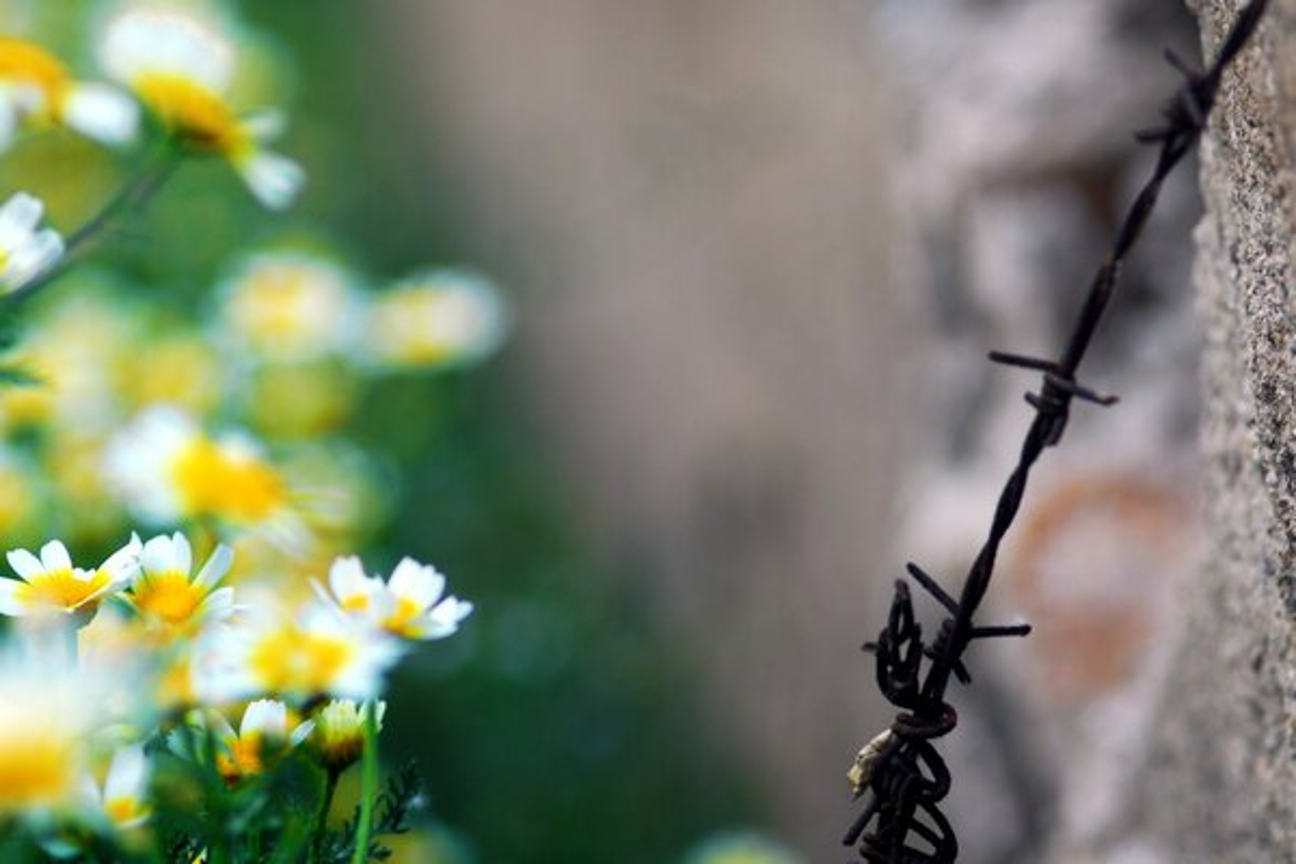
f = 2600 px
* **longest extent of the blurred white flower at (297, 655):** 0.046 meters
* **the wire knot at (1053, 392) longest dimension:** 0.030 meters
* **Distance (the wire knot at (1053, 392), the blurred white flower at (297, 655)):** 0.190 meters
